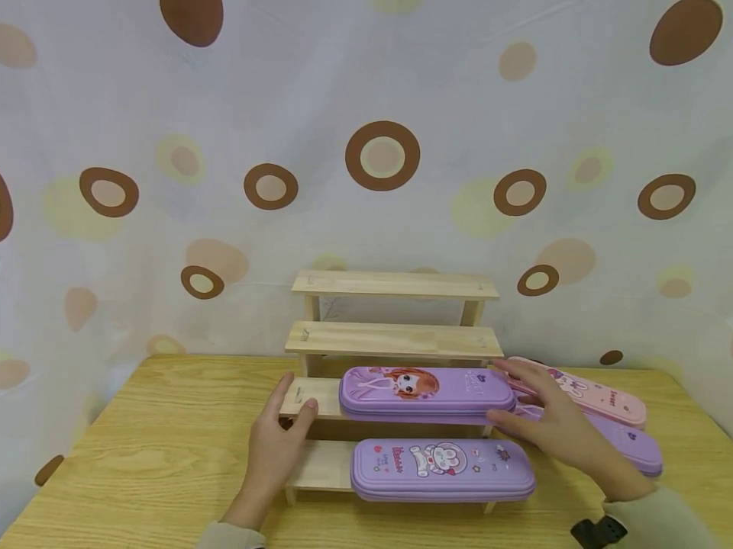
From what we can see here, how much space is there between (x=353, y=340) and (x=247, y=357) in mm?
309

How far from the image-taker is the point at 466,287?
1.801 ft

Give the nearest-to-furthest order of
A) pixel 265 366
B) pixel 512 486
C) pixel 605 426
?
pixel 512 486, pixel 605 426, pixel 265 366

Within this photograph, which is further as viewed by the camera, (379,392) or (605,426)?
(605,426)

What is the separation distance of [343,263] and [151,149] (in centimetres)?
31.4

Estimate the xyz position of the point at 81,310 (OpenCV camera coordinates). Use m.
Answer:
(-0.424, 0.060, 0.559)

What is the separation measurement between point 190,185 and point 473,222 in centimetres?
41.8

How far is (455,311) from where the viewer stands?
0.635 meters

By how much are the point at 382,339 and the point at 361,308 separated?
0.131 metres

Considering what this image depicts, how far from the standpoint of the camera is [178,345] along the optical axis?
0.717m

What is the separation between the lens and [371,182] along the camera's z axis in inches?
21.00

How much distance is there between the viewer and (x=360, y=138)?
1.635ft

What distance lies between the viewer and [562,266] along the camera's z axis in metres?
0.645

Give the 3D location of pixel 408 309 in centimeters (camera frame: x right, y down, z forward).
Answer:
(7.1, 6.7, 63.9)

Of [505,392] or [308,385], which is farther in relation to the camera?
[308,385]

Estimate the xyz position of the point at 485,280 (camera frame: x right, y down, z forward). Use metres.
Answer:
(0.176, 0.010, 0.561)

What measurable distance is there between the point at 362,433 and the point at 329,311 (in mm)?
226

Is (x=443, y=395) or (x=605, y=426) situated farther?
(x=605, y=426)

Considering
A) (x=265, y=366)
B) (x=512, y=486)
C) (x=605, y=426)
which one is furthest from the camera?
(x=265, y=366)

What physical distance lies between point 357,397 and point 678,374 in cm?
67.2

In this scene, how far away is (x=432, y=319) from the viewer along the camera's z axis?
64.3 cm

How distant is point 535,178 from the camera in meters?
0.528

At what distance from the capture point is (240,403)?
0.630 meters
